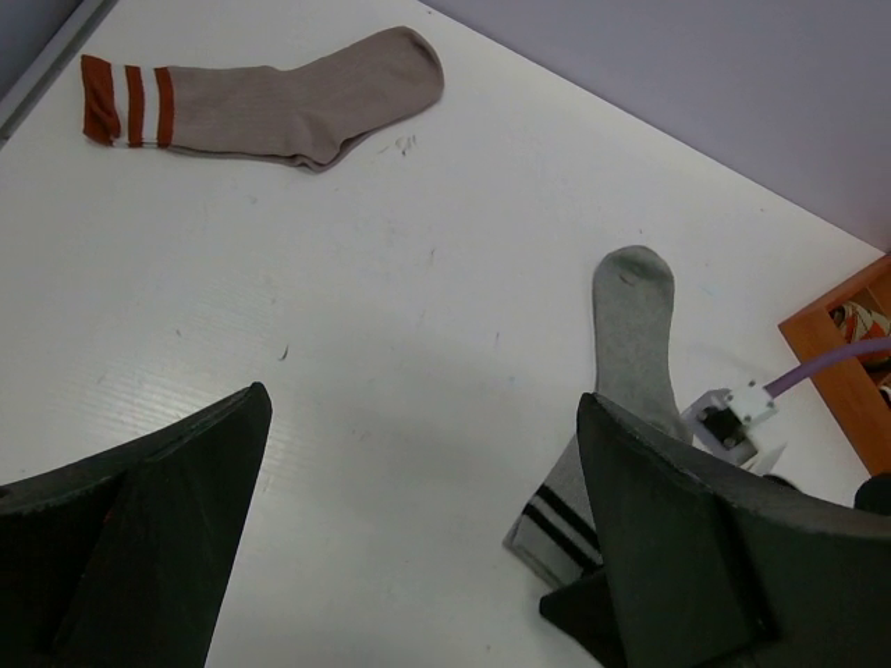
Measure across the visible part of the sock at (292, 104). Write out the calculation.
Actual span: about 28.5 cm
Edges: (84, 124), (442, 91)
Apparent span = sqrt((442 - 84)^2 + (124 - 91)^2) = 360 px
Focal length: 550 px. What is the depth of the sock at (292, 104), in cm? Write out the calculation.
Depth = focal length * actual span / apparent span = 550 * 28.5 / 360 = 43.5 cm
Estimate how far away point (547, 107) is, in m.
0.543
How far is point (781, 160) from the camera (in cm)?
59.0
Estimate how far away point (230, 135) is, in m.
0.410
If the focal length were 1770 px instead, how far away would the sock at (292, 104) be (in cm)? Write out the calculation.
Depth = focal length * actual span / apparent span = 1770 * 28.5 / 360 = 140.1 cm
